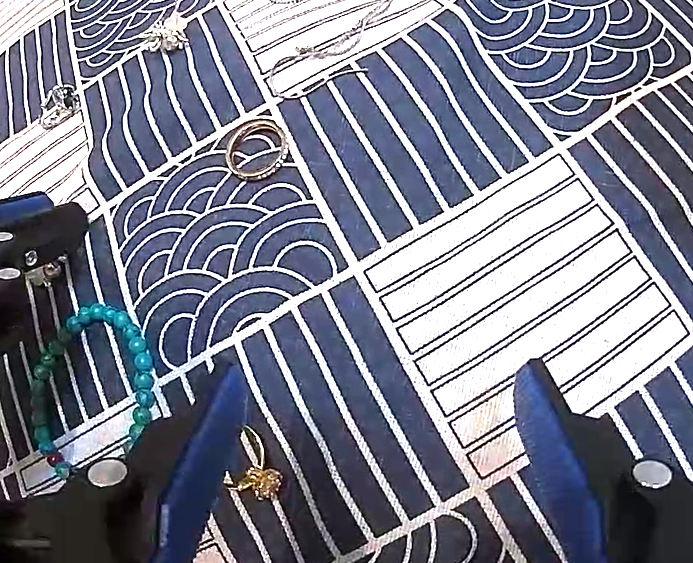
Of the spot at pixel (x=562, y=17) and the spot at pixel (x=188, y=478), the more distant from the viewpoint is the spot at pixel (x=562, y=17).
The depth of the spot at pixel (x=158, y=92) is 19.9 cm.
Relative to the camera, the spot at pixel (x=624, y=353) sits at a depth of 13.6 cm.
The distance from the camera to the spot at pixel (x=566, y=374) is 13.9 cm.
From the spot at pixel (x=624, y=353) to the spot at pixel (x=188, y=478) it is 11.7 cm.
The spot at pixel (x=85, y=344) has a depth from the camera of 17.4 cm.
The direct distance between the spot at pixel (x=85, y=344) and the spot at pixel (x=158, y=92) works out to 10.3 cm.
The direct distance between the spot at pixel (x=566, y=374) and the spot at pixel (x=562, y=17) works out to 13.0 cm.
